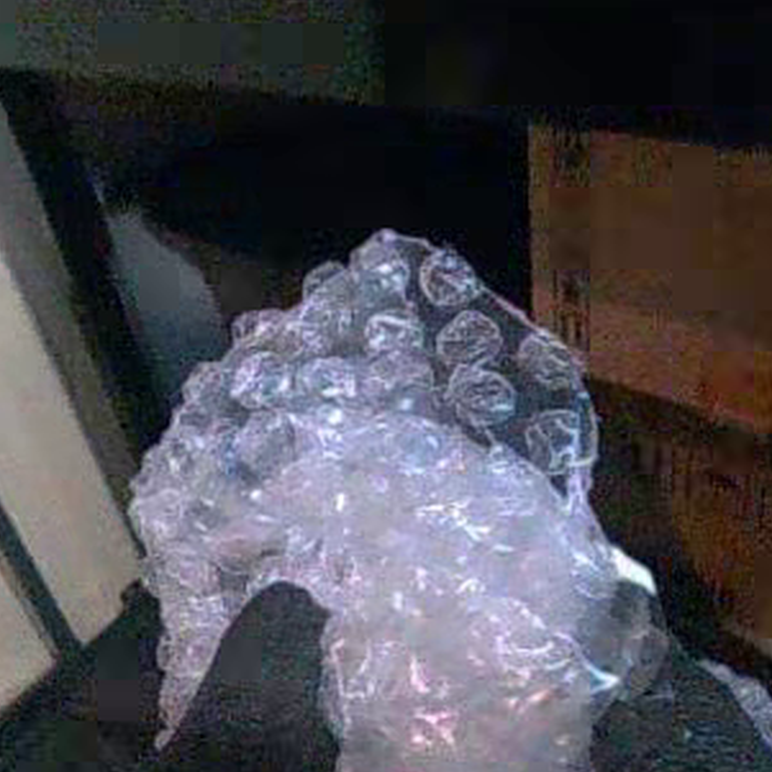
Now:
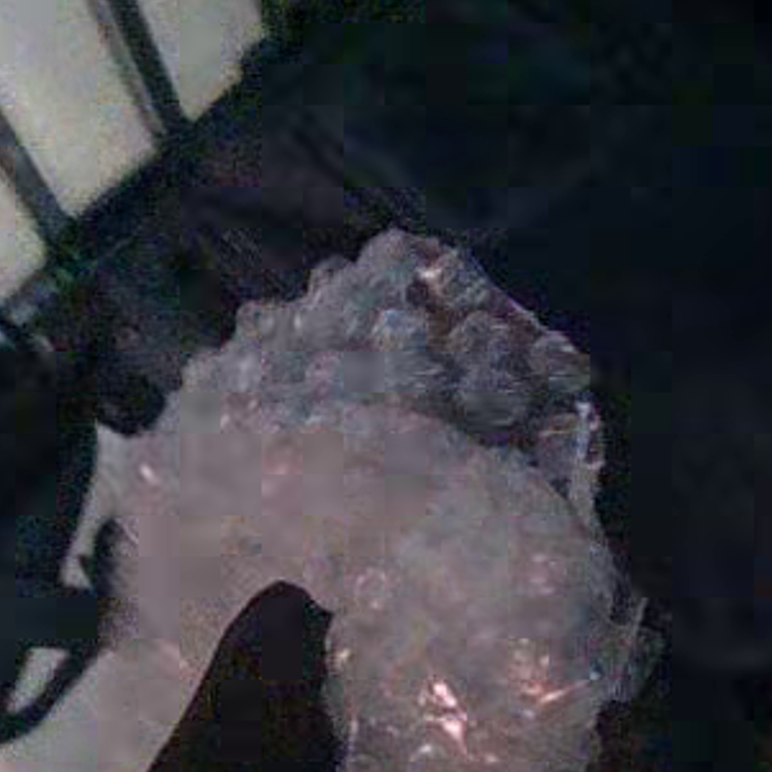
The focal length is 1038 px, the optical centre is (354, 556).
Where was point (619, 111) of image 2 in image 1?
hidden
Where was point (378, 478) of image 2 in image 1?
moved
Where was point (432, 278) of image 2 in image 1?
on the gripper
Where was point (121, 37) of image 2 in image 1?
[23, 584]
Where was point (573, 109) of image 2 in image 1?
hidden
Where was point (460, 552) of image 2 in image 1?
moved
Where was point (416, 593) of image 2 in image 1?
moved
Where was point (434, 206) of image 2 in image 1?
hidden
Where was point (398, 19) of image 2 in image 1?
hidden
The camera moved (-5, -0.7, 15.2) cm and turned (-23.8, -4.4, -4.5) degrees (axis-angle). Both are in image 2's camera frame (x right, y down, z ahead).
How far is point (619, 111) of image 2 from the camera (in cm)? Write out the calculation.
In image 1: hidden, so can't triangulate
Depth ≈ 53.4 cm
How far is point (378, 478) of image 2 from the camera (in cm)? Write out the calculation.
In image 1: it moved, so can't triangulate
Depth ≈ 9.6 cm
